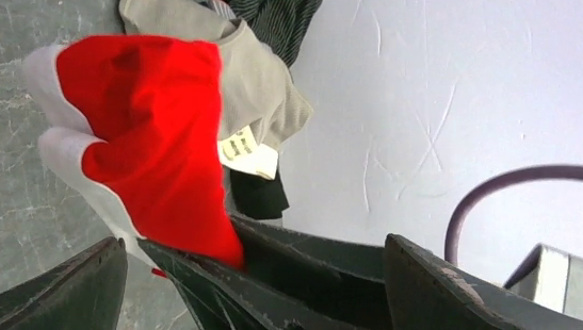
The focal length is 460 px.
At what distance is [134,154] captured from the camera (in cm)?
14.0

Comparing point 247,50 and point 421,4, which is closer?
point 247,50

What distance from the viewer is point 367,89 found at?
76.6 centimetres

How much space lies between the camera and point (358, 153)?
775 millimetres

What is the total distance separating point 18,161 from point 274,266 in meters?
0.18

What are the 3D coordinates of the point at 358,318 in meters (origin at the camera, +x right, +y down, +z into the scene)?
(0.030, 0.069, 0.204)

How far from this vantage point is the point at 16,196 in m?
0.27

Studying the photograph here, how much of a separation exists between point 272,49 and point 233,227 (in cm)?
49.6

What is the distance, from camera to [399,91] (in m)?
0.75

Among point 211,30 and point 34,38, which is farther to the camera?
point 211,30

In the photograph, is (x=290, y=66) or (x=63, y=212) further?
(x=290, y=66)

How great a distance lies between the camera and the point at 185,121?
15.0cm

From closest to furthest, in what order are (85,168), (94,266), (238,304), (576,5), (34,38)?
(94,266)
(85,168)
(238,304)
(34,38)
(576,5)

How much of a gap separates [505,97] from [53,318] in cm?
73.1

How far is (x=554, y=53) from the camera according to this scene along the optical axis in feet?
2.26

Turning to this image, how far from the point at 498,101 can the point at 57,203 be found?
2.077 ft

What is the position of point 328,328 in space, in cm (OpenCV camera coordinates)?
(1.5, 6.5, 18.1)

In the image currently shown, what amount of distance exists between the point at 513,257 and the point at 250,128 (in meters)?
0.49

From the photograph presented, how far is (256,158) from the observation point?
536 millimetres

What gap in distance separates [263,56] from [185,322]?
0.945 feet

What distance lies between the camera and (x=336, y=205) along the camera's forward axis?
2.595ft

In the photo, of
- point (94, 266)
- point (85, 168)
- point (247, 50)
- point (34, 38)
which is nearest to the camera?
point (94, 266)

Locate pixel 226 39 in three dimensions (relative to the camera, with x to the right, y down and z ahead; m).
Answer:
(-0.061, -0.115, 0.430)
